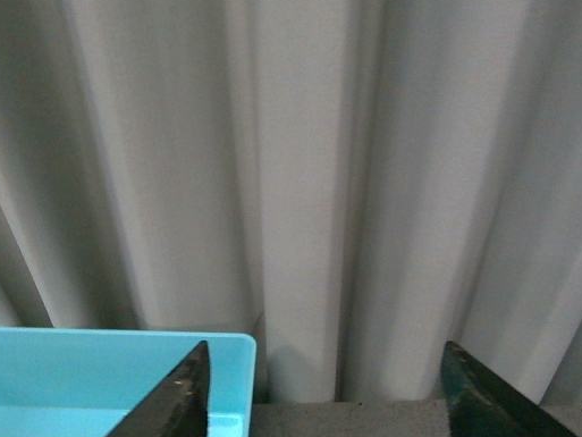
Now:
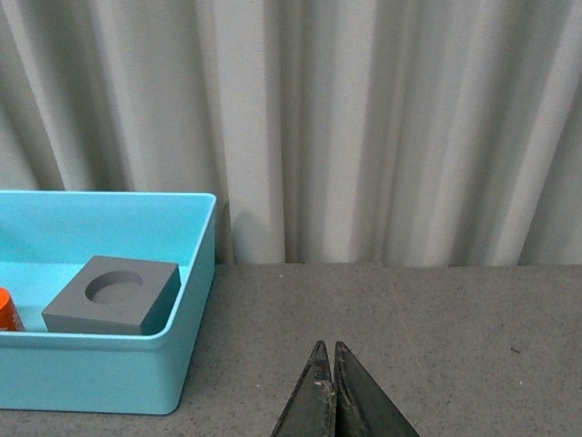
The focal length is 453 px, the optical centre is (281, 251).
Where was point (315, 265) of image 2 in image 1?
[376, 405]
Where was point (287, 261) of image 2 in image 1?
[338, 399]
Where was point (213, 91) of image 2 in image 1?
[255, 205]
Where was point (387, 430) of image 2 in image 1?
on the gripper
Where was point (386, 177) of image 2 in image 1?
[471, 302]
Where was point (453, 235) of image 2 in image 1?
[552, 372]
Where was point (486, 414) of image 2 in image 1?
out of view
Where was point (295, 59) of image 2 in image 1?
[370, 168]
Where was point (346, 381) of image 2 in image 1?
on the gripper
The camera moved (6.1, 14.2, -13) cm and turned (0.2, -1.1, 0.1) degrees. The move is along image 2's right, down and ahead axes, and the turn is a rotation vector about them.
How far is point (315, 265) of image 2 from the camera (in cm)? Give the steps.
Same point in image 1: (376, 405)
Lens distortion: small
With the camera's turn undone = (376, 405) rotated by (-0.2, 1.1, -0.1) degrees = (386, 407)
Disparity in y = 407 - 265 = 142 px
Pixels from centre = 407 - 251 = 156 px
Depth = (focal length × move down - pixels from centre × move ahead) / disparity = (453 × 14.2 - 156 × (-13)) / 142 = (6432.6 - (-2028)) / 142 = 8460.6 / 142 = 59.6 cm
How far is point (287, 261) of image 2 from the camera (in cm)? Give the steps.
Same point in image 1: (338, 399)
Lens distortion: small
With the camera's turn undone = (338, 399) rotated by (-0.2, 1.1, -0.1) degrees = (347, 401)
Disparity in y = 401 - 261 = 140 px
Pixels from centre = 401 - 251 = 150 px
Depth = (focal length × move down - pixels from centre × move ahead) / disparity = (453 × 14.2 - 150 × (-13)) / 140 = (6432.6 - (-1950)) / 140 = 8382.6 / 140 = 59.9 cm
